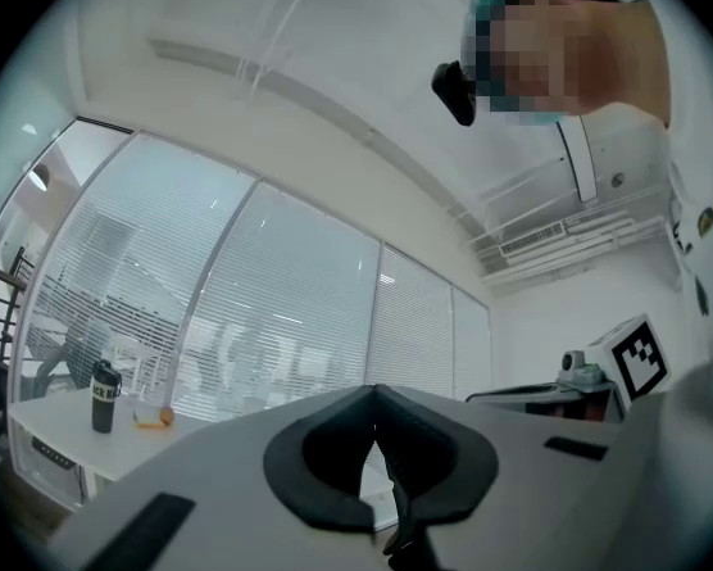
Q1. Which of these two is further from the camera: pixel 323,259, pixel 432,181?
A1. My answer is pixel 432,181.

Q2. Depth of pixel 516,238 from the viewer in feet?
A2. About 7.5 ft.

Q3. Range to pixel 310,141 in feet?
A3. Around 5.2 ft.

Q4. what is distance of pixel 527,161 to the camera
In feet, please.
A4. Approximately 5.1 ft.

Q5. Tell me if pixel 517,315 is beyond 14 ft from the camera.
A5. No.

